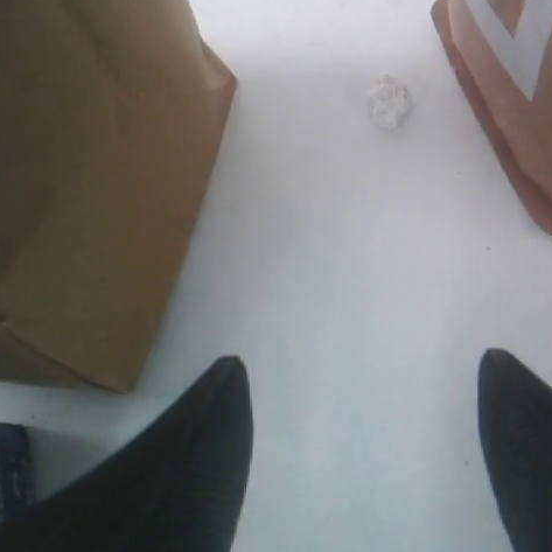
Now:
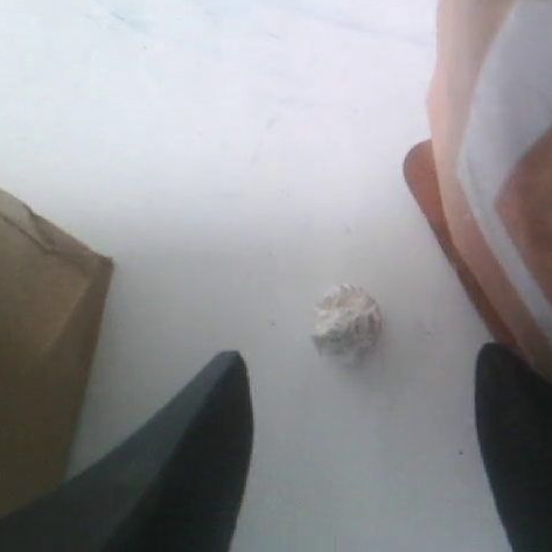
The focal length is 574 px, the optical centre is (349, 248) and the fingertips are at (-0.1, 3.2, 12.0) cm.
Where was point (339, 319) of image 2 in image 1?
[384, 87]
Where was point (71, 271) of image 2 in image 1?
[215, 71]
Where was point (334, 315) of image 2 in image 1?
[380, 85]
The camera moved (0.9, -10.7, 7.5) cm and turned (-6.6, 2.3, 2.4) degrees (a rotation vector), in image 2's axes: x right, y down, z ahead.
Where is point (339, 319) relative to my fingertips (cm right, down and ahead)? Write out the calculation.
Match in image 1: (384, 87)
Lens distortion: small
Without the rotation = (384, 87) rotated by (6.6, -2.3, -2.4) degrees = (353, 12)
Disparity in y = 12 - 319 = -307 px
Pixels from centre = 12 - 248 = -236 px
Depth = (focal length × move down - pixels from centre × move ahead) / disparity = (574 × (-10.7) - (-236) × 7.5) / (-307) = (-6141.8 - (-1770)) / (-307) = -4371.8 / (-307) = 14.2 cm
Right of the camera = (x - centre x) × depth / focal length = (339 - 349) × 14.2 / 574 = -0.2 cm
Down from the camera = (y - centre y) × depth / focal length = (319 - 248) × 14.2 / 574 = 1.8 cm
Offset = (right, down, depth) - fingertips = (-0.2, 1.8, 14.2) - (-0.1, 3.2, 12.0) = (-0.1, -1.4, 2.2) cm
Would the fingertips close on that exact spot? no
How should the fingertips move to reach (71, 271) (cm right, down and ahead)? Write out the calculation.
Match in image 1: (215, 71)
Lens distortion: small
Without the rotation = (215, 71) rotated by (6.6, -2.3, -2.4) degrees = (175, 0)
Disparity in y = 0 - 271 = -271 px
Pixels from centre = 0 - 248 = -248 px
Depth = (focal length × move down - pixels from centre × move ahead) / disparity = (574 × (-10.7) - (-248) × 7.5) / (-271) = (-6141.8 - (-1860)) / (-271) = -4281.8 / (-271) = 15.8 cm
Right of the camera = (x - centre x) × depth / focal length = (71 - 349) × 15.8 / 574 = -7.7 cm
Down from the camera = (y - centre y) × depth / focal length = (271 - 248) × 15.8 / 574 = 0.6 cm
Offset = (right, down, depth) - fingertips = (-7.7, 0.6, 15.8) - (-0.1, 3.2, 12.0) = (-7.6, -2.6, 3.8) cm
Would the fingertips close on that exact spot? no
